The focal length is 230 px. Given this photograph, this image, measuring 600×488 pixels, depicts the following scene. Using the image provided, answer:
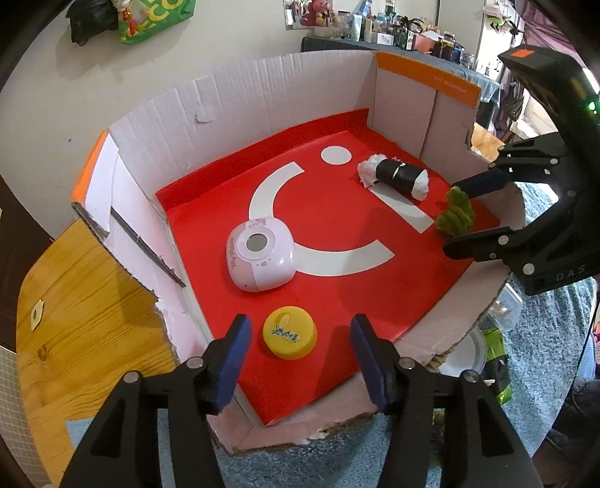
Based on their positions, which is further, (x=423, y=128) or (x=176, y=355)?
(x=423, y=128)

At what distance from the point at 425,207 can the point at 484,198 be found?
7.5 cm

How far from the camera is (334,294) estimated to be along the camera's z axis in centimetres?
15.2

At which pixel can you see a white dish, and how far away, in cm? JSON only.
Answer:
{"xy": [467, 355], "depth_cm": 12.3}

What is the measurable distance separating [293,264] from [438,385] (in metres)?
0.110

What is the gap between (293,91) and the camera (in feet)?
0.596

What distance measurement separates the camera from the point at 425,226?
0.175m

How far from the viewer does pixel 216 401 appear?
0.210ft

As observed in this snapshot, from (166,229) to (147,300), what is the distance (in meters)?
0.067

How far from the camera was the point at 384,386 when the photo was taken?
68 millimetres

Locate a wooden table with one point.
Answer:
[86,311]

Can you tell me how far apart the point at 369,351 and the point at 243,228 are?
11.3cm

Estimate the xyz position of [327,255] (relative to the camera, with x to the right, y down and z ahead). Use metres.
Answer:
(0.020, -0.003, 0.168)

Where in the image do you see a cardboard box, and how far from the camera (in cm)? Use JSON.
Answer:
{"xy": [240, 112], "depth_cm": 17.2}

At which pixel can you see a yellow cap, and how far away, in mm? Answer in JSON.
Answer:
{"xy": [289, 332], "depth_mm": 124}

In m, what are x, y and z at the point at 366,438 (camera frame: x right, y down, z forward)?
(0.041, 0.109, 0.106)

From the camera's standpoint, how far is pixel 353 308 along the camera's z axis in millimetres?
145

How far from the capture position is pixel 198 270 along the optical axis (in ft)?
0.552

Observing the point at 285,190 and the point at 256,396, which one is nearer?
the point at 256,396

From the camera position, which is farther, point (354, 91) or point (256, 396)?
point (354, 91)

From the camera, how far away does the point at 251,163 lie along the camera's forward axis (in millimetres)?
217
